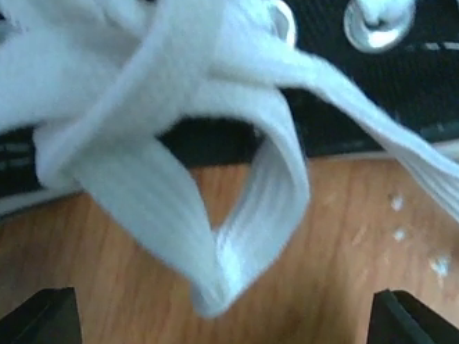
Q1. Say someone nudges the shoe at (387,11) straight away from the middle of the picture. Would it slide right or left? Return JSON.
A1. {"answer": "right"}

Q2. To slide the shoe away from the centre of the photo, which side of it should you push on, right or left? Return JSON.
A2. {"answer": "left"}

